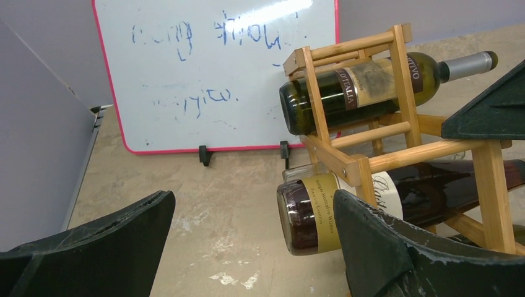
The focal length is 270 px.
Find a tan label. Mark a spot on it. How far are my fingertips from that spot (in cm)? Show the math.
Where the fingertips would meet: pixel (252, 196), depth ≈ 14.8 cm
Tan label: pixel (319, 184), depth ≈ 24.6 cm
Ahead = object depth - fingertip depth = 24.6 - 14.8 = 9.8 cm
Right of the fingertips ≈ 5.7 cm
Down from the fingertips ≈ 0.6 cm
Distance = √(ahead² + right² + down²) = √(9.8² + 5.7² + 0.6²) = 11.4 cm
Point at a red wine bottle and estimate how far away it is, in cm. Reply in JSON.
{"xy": [425, 190], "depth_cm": 25.0}
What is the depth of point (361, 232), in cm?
10.6
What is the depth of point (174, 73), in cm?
47.1
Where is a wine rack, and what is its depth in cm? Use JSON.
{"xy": [309, 62], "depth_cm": 28.8}
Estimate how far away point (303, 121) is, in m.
0.334
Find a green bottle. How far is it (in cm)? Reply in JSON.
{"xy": [358, 86], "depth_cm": 32.5}
